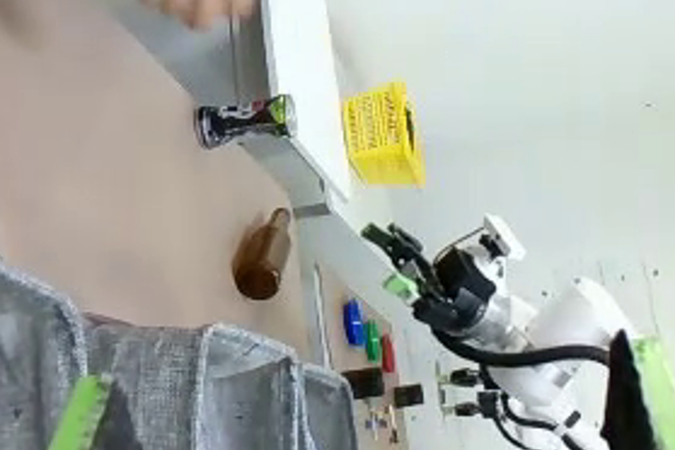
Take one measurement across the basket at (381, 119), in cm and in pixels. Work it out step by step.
Real size ~ 28.2 cm
Edge pixels: (371, 90), (390, 185)
Apparent size = sqrt((390 - 371)**2 + (185 - 90)**2) = 97 px
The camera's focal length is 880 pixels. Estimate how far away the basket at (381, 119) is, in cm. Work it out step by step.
Depth = focal length * real size / apparent size = 880 * 28.2 / 97 = 255.8 cm
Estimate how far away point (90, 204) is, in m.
0.689
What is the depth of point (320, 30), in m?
1.913
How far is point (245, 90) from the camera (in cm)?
153.4
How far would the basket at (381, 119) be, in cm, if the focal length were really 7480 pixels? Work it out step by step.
Depth = focal length * real size / apparent size = 7480 * 28.2 / 97 = 2174.6 cm
